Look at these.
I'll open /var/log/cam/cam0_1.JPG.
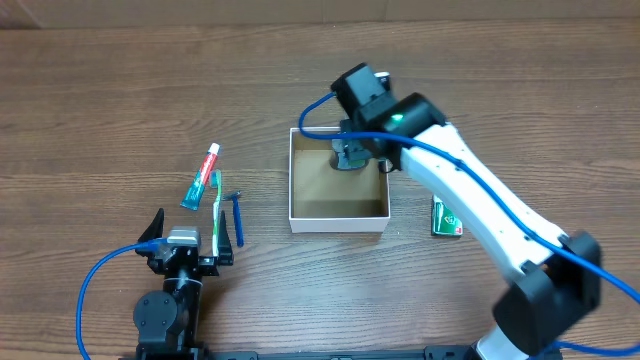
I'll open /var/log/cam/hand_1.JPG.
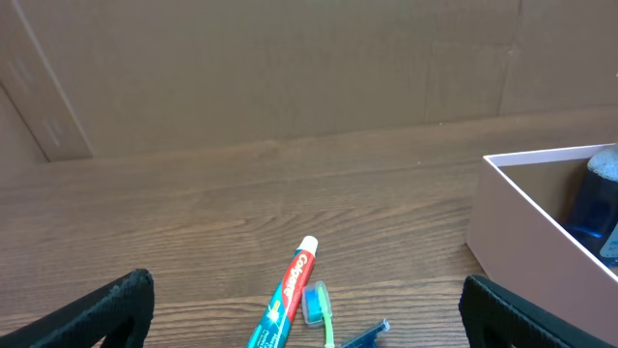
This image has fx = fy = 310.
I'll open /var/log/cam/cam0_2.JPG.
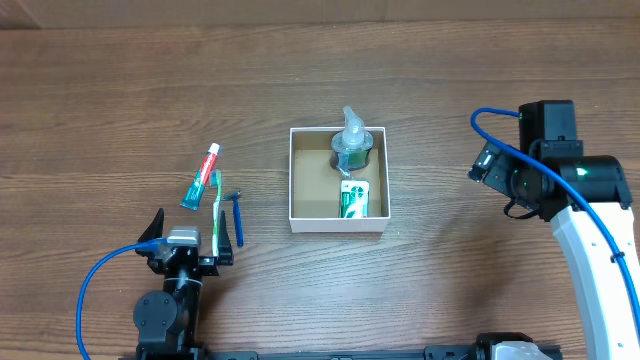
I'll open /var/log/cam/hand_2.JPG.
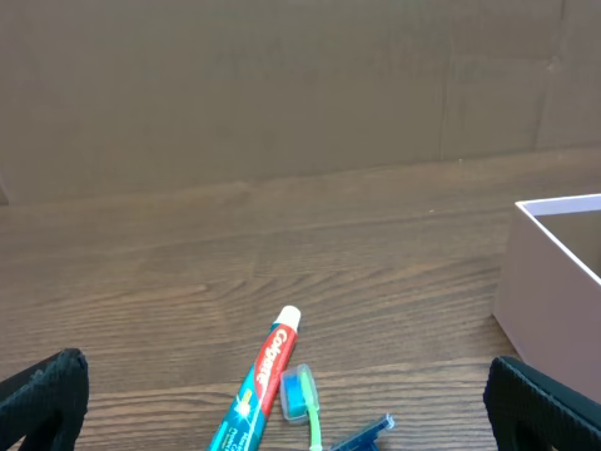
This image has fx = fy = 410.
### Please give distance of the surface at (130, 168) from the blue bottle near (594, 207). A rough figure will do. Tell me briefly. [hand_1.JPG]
25 inches or so.

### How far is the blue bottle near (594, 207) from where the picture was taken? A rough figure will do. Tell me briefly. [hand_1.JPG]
Roughly 10 inches.

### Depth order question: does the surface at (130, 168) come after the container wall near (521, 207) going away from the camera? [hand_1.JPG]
Yes

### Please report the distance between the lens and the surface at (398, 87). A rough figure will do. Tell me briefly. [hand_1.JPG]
I'd estimate 22 inches.

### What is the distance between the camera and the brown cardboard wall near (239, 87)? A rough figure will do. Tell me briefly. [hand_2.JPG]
About 21 inches.

